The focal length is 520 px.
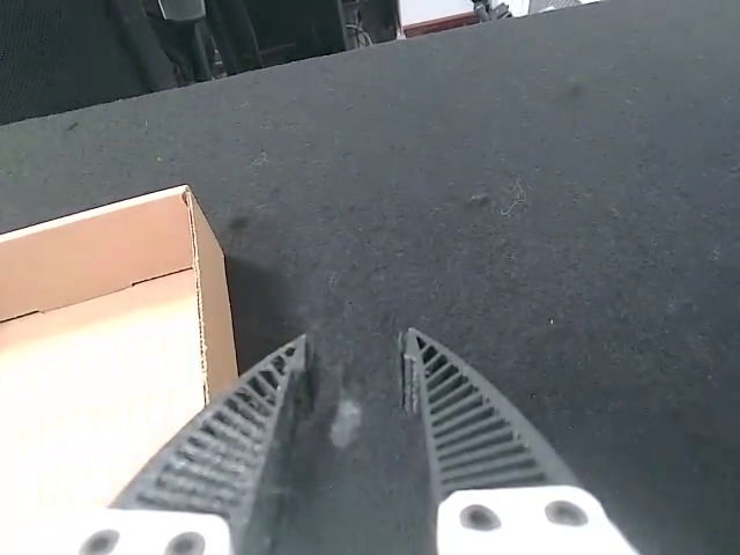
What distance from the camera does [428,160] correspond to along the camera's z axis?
0.292 meters

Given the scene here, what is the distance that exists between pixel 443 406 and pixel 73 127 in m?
0.364

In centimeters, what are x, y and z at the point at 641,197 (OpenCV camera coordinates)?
(13.4, -3.6, 25.4)

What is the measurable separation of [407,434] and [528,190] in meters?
0.139

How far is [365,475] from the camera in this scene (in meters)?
0.198

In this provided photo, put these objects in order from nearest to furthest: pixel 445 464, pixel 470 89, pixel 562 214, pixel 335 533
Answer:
pixel 445 464 → pixel 335 533 → pixel 562 214 → pixel 470 89

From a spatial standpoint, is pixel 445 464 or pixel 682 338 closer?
pixel 445 464

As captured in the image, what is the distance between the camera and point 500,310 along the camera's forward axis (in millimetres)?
230

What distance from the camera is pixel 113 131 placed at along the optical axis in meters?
0.358

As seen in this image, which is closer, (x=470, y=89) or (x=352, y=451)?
(x=352, y=451)

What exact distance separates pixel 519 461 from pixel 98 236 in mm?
208

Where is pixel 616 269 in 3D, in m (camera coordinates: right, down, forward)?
(0.112, -0.001, 0.233)

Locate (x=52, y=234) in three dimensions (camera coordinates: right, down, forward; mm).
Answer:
(-134, -16, 227)

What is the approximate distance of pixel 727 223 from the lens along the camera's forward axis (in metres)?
0.237

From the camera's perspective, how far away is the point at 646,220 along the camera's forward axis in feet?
0.805

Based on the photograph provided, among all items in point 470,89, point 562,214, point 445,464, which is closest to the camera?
point 445,464

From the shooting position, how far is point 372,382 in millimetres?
220

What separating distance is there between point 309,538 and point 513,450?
12.2 centimetres

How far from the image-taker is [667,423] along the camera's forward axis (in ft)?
0.633

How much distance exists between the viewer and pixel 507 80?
0.321m

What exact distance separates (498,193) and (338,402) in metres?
0.134

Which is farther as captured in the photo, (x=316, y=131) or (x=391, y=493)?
(x=316, y=131)

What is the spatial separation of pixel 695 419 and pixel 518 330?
7.0 cm
